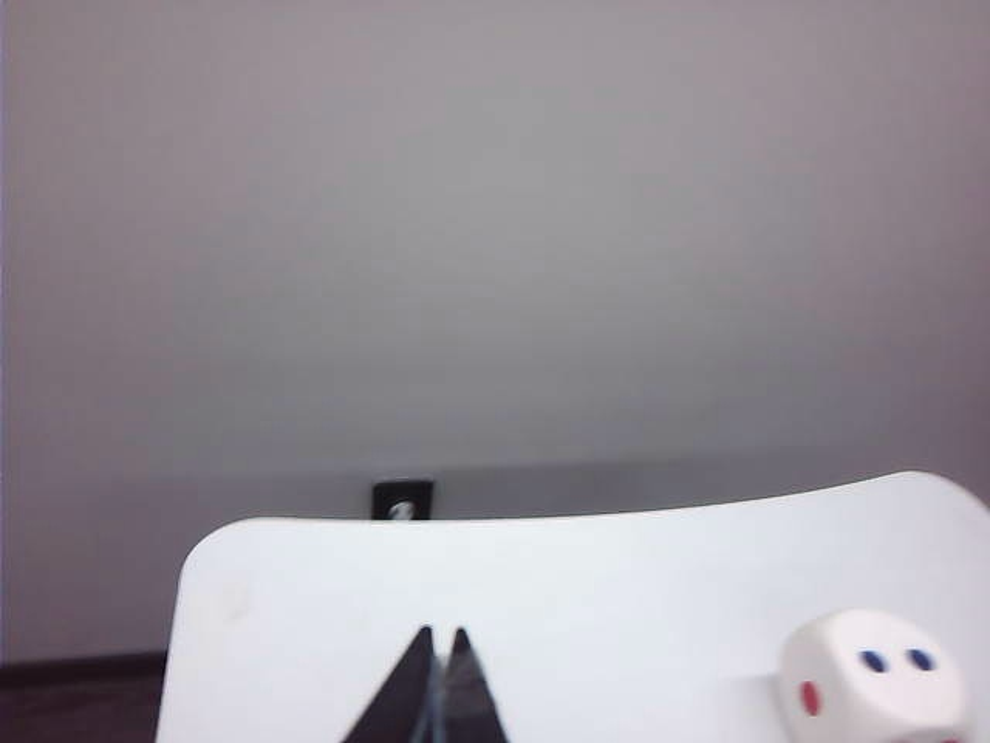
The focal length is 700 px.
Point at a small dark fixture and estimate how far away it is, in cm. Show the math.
Location: (404, 499)
Opposite edges: (372, 499), (432, 499)
Apparent size = 432 - 372 = 60 px
True size ≈ 8.8 cm
Distance from the camera = focal length × true size / apparent size = 700 × 8.8 / 60 = 102.7 cm
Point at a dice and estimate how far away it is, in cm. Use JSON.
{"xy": [870, 688], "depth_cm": 40.4}
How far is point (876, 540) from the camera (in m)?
0.635
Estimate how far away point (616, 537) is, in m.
0.592
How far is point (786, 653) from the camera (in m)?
0.462
